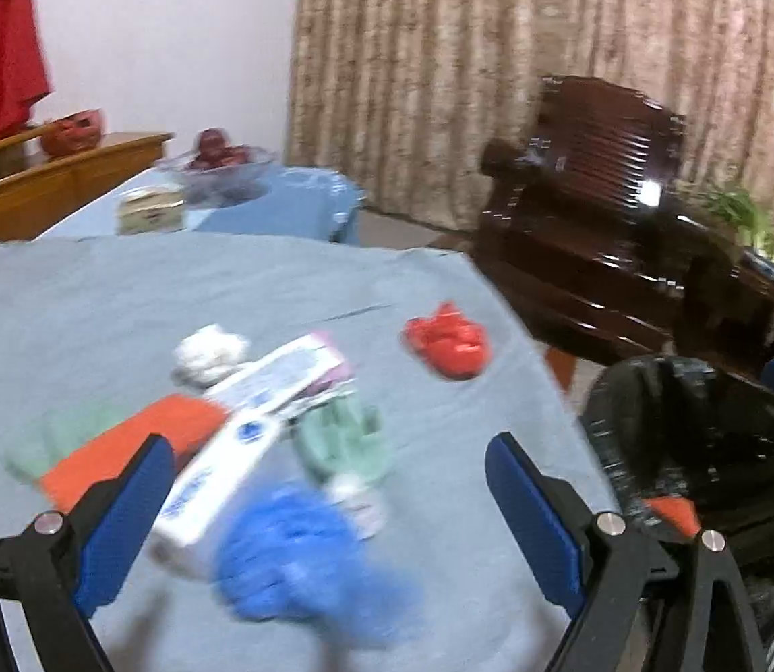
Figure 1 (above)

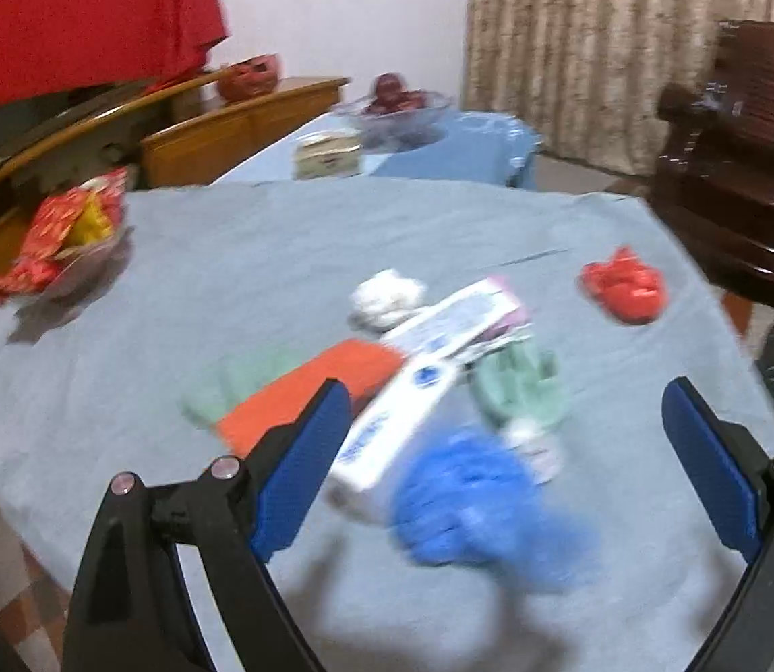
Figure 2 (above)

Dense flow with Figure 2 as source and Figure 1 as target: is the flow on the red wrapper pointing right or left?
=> left
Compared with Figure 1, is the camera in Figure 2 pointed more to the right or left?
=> left
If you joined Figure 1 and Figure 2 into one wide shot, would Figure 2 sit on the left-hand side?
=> yes
